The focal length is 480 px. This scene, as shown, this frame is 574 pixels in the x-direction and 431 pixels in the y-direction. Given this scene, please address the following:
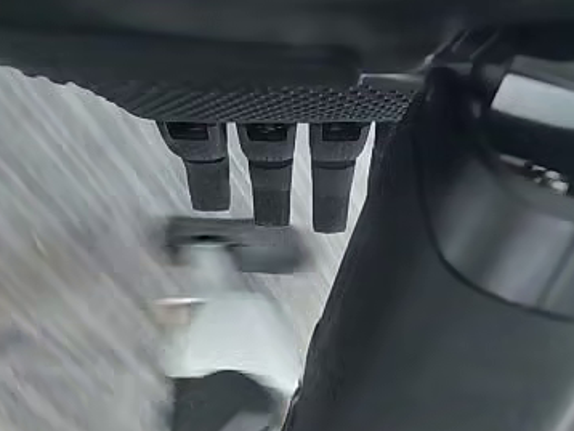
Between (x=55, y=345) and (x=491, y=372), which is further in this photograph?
(x=55, y=345)

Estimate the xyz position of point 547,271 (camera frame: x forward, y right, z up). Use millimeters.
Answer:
(59, 32, -7)

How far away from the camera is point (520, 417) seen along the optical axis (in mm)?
73

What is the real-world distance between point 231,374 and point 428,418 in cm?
30.6

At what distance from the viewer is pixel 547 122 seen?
5.8 centimetres

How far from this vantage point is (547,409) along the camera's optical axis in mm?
71

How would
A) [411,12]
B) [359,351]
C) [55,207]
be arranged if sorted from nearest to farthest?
[411,12], [359,351], [55,207]

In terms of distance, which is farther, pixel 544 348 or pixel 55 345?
pixel 55 345

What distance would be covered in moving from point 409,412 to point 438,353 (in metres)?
0.01

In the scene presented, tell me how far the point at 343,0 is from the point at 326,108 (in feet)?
0.15

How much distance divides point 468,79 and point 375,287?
0.03 metres

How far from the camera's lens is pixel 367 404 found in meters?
0.08

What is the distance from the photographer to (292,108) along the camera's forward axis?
98 mm

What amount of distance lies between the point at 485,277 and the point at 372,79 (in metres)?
0.04

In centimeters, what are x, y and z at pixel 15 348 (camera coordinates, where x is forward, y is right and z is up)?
(54.7, -28.8, -14.0)

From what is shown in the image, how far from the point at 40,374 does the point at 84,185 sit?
0.695 ft

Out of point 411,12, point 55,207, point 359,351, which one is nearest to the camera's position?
point 411,12

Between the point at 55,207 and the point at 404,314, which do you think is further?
the point at 55,207

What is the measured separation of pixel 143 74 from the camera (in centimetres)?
6.7

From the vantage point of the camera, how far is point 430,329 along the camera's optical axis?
0.07 metres

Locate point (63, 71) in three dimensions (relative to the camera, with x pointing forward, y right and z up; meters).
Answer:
(0.069, -0.031, 0.020)

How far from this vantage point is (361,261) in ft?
0.25

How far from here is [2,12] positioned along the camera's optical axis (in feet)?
0.18
